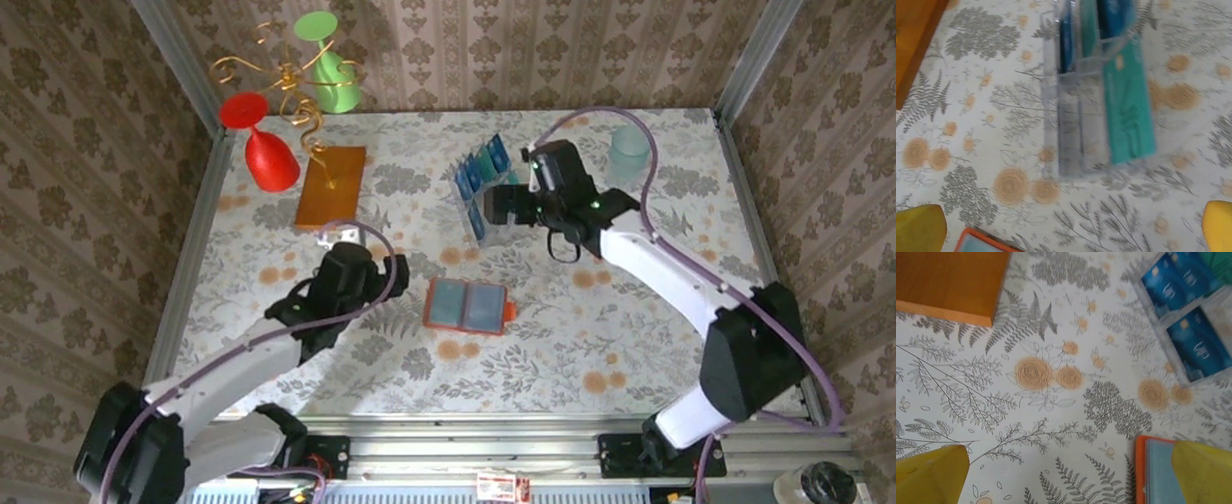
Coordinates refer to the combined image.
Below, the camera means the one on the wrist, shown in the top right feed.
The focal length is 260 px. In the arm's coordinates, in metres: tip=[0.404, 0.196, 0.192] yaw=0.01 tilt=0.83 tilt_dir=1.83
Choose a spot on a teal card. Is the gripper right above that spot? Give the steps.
Teal card: at (1128, 107)
Going straight down, the gripper lands at: (1120, 214)
Gap right in the picture ≈ 0.020 m
Gap up in the picture ≈ 0.071 m
Picture right, in the arm's axes = (cos(yaw), sin(yaw)) = (cos(0.01), sin(0.01)) = (1.000, 0.010)
Picture up, in the arm's axes = (-sin(yaw), cos(yaw)) = (-0.010, 1.000)
Move = gap right * picture right + gap up * picture up = 0.020 * (1.000, 0.010) + 0.071 * (-0.010, 1.000) = (0.019, 0.071) m
Goal = tip + move = (0.404, 0.196) + (0.019, 0.071) = (0.423, 0.267) m
Distance to move = sqrt(0.019^2 + 0.071^2) = 0.073 m
Lined up (within 0.02 m)? 0.073 >= 0.02, so no
